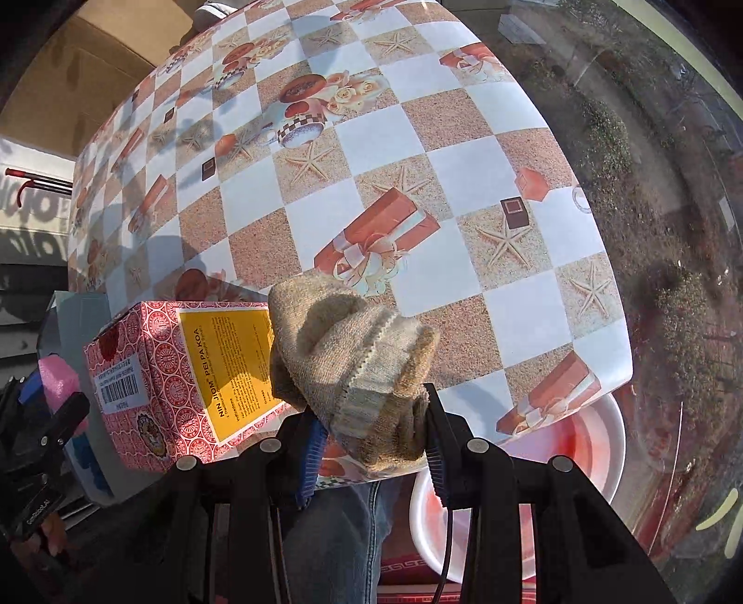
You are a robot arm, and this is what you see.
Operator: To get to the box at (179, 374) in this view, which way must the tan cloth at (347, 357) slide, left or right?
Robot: left
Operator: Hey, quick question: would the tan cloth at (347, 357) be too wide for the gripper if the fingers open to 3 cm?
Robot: Yes
